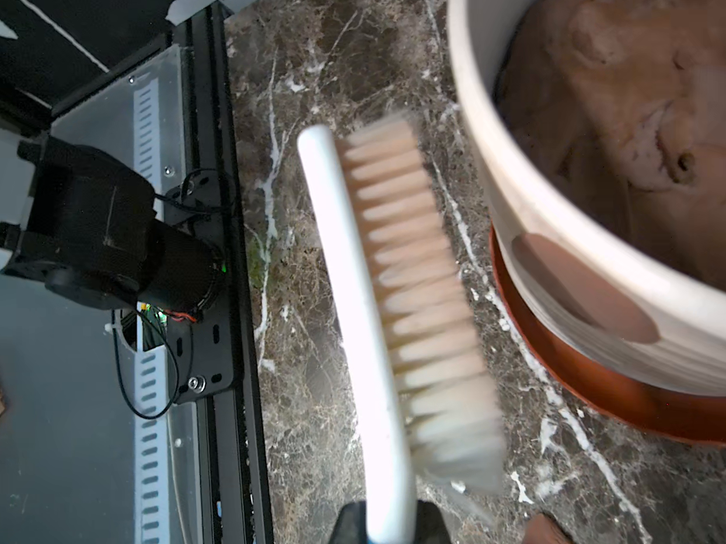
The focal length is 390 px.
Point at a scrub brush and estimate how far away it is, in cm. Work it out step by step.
Pixel: (422, 387)
Edges: (351, 380), (484, 361)
Size in pixels = √((484 − 351)² + (380 − 361)²) = 134 px
Real size ≈ 3.0 cm
Depth = focal length × real size ÷ size in pixels = 390 × 3.0 ÷ 134 = 8.7 cm
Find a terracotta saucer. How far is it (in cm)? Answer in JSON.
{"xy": [679, 416], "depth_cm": 20.7}
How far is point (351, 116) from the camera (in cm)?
34.7
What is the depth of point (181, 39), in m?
0.461
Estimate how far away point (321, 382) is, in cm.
30.1
